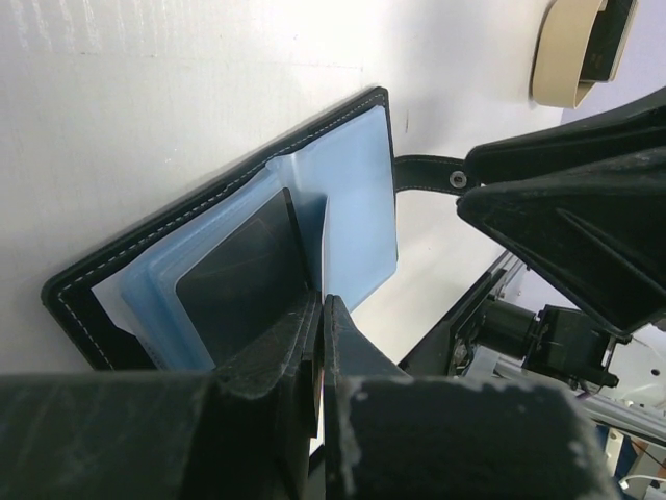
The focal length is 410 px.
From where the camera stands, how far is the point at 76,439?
0.031m

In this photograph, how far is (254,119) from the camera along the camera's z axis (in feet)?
0.442

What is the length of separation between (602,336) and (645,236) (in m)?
0.347

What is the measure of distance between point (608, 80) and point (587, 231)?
16.51 inches

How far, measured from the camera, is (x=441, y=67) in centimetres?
23.7

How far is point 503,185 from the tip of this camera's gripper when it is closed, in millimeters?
83

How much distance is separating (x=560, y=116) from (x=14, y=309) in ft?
2.260

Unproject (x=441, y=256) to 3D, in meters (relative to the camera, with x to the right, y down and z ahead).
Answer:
(0.090, 0.002, 0.344)

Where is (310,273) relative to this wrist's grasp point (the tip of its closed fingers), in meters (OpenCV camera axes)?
(-0.006, -0.008, 0.020)

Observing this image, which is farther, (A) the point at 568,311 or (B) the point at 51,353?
(A) the point at 568,311

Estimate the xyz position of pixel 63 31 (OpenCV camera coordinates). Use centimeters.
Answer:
(-5.8, -4.8, 8.6)

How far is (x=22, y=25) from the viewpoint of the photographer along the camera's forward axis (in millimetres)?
80

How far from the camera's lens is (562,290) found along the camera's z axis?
162 millimetres

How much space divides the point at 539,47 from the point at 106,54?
41.7 centimetres

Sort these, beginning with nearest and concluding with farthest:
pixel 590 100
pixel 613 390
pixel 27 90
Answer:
pixel 27 90
pixel 613 390
pixel 590 100

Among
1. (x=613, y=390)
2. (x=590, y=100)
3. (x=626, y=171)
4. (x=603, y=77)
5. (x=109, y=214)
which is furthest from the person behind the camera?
(x=590, y=100)

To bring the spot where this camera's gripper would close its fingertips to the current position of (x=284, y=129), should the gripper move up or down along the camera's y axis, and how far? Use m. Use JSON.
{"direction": "up", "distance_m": 0.062}

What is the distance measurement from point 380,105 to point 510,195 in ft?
0.242

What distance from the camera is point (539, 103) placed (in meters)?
0.429

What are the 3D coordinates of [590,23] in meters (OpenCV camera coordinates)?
(0.228, -0.206, 0.356)

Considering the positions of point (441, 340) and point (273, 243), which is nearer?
point (273, 243)

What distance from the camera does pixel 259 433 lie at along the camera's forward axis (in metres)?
0.049

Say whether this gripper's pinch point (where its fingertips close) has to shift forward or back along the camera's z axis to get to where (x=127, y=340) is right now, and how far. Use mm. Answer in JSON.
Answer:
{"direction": "back", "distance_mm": 34}

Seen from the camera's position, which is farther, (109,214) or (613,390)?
(613,390)

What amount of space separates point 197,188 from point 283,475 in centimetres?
8.8

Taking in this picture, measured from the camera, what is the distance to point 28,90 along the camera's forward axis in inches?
3.31

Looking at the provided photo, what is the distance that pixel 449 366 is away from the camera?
45.9cm
